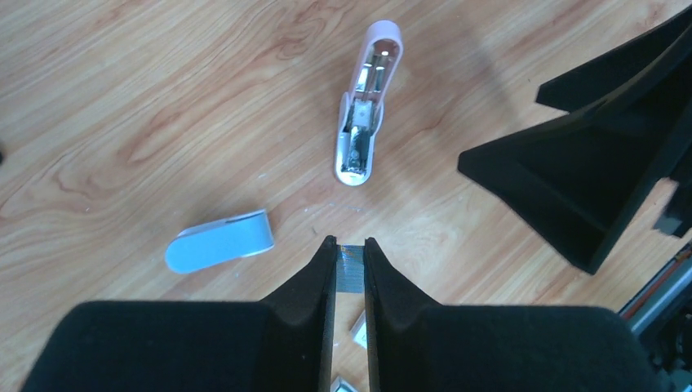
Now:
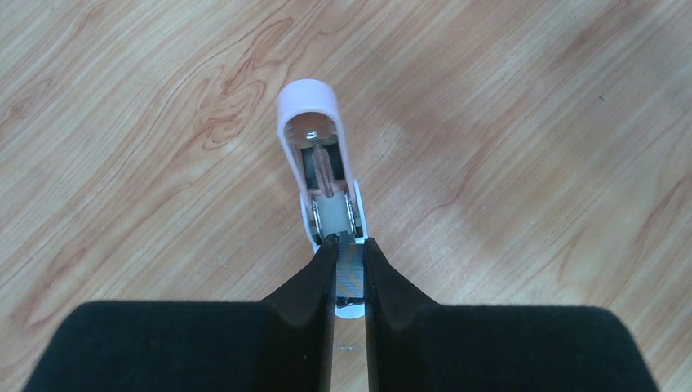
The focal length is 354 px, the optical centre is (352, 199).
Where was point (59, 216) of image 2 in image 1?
[161, 84]
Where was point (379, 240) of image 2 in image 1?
[386, 142]
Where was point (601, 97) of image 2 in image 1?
[529, 79]
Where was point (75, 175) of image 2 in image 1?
[177, 57]
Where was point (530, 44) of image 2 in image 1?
[496, 36]
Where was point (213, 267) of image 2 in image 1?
[273, 141]
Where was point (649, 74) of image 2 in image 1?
[557, 72]
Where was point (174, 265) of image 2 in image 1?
[245, 135]
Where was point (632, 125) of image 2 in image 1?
hidden
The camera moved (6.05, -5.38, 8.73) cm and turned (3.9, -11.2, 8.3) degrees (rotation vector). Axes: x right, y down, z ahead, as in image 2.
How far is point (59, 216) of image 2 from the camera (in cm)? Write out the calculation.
Same point in image 1: (161, 84)
Lens distortion: small
Without the rotation = (161, 84) rotated by (-3.9, 11.2, -8.3) degrees = (234, 139)
Disparity in x = 234 - 59 = 175 px
Pixels from centre = 234 - 352 = -118 px
Depth = (focal length * move right - pixels from centre * move ahead) / disparity = (354 * 6.05 - (-118) * 8.73) / 175 = (2141.7 - (-1030.14)) / 175 = 3171.84 / 175 = 18.1 cm
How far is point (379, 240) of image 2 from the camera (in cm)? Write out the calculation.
Same point in image 1: (386, 142)
Lens distortion: small
Without the rotation = (386, 142) rotated by (-3.9, 11.2, -8.3) degrees = (450, 155)
Disparity in y = 155 - 240 = -85 px
Pixels from centre = 155 - 199 = -44 px
Depth = (focal length * move down - pixels from centre * move ahead) / disparity = (354 * (-5.38) - (-44) * 8.73) / (-85) = (-1904.52 - (-384.12)) / (-85) = -1520.4 / (-85) = 17.9 cm
